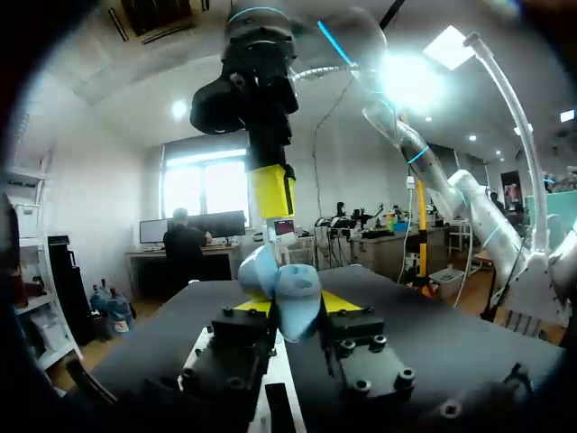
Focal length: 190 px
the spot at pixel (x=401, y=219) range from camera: 8 ft.
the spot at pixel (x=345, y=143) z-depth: 10 ft.
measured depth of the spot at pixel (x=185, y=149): 9 ft.
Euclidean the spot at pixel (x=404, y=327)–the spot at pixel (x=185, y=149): 11 ft.
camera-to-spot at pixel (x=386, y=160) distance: 10 ft.
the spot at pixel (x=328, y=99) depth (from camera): 7 ft.
